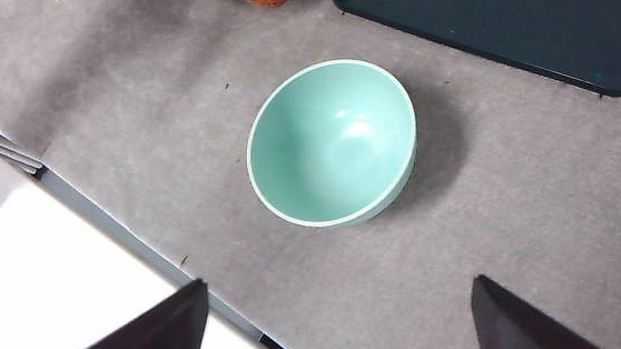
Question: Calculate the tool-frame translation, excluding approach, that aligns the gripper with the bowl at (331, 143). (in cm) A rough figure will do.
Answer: left: 1 and down: 5

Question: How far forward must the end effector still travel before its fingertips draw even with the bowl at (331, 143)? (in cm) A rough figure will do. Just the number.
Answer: 27

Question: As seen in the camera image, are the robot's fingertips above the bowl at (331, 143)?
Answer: no

